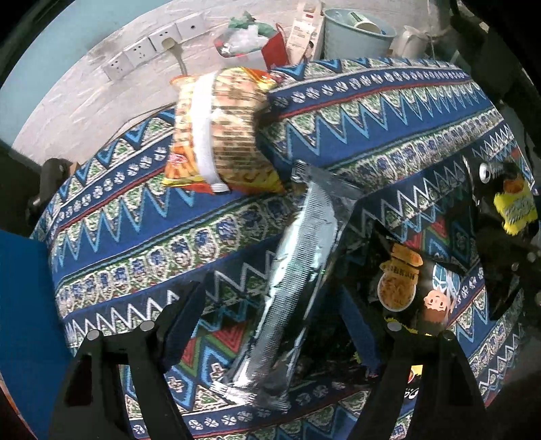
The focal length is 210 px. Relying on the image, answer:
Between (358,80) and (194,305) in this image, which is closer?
(194,305)

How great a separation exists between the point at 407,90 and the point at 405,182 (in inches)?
4.09

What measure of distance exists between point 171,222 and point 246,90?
0.10 m

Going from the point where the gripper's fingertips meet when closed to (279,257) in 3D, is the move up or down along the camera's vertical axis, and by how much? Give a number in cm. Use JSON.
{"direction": "up", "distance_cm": 1.9}

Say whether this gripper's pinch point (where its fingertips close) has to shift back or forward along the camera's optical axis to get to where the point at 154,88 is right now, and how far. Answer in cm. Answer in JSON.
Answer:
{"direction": "forward", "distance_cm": 37.6}

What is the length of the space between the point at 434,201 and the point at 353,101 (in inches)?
4.26

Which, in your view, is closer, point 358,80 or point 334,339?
point 334,339

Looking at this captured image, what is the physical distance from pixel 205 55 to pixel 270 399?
792mm

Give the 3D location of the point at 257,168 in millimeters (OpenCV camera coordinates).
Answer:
(-6, -32, 107)

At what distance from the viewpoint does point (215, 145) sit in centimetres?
9.6

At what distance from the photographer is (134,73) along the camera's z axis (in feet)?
1.35

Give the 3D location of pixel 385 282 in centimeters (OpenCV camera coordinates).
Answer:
(6.2, 2.9, 9.6)

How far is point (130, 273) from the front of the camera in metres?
0.12

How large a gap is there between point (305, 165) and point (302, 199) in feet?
0.07

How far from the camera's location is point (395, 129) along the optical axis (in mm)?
139

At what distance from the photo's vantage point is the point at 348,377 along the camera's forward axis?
107 mm

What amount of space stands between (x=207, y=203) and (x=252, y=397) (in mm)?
128

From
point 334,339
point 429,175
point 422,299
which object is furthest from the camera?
point 429,175

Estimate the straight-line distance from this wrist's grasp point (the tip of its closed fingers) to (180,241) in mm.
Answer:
65

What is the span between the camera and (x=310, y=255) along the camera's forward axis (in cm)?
10.5

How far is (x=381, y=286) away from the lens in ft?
0.31

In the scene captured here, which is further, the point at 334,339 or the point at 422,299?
the point at 334,339

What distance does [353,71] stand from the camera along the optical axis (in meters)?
0.14

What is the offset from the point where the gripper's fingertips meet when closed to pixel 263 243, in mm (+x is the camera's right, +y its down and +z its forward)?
(-3, -25, 1)

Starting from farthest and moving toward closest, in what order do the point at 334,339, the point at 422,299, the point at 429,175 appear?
the point at 429,175 > the point at 334,339 > the point at 422,299

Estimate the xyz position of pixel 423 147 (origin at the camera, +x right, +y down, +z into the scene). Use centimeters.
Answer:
(13.9, -7.2, 13.8)

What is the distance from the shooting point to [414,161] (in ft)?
0.45
